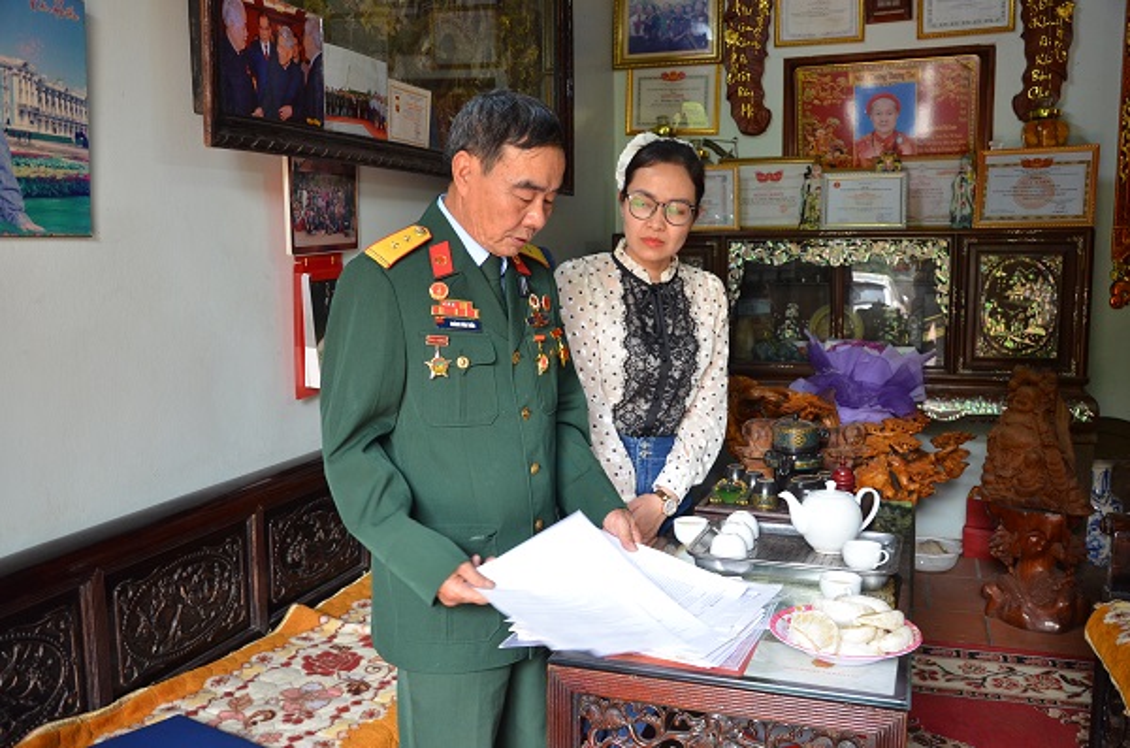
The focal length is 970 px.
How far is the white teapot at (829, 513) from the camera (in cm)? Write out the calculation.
Edges: (778, 496), (880, 496)
Physical size ~ 18.7 cm
Apparent size = 880 - 778 = 102 px
Depth = focal length * physical size / apparent size = 970 * 18.7 / 102 = 177.8 cm
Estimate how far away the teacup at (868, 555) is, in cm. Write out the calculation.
Edges: (840, 553), (891, 553)
Physical size ~ 8.7 cm
Apparent size = 891 - 840 = 51 px
Depth = focal length * physical size / apparent size = 970 * 8.7 / 51 = 165.5 cm
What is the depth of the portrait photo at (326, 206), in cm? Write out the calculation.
Edges: (322, 159), (322, 253)
Physical size ~ 23.8 cm
Apparent size = 253 - 159 = 94 px
Depth = focal length * physical size / apparent size = 970 * 23.8 / 94 = 245.6 cm
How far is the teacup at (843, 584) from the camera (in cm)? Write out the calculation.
Edges: (818, 584), (862, 584)
Physical size ~ 7.1 cm
Apparent size = 862 - 818 = 44 px
Depth = focal length * physical size / apparent size = 970 * 7.1 / 44 = 156.5 cm
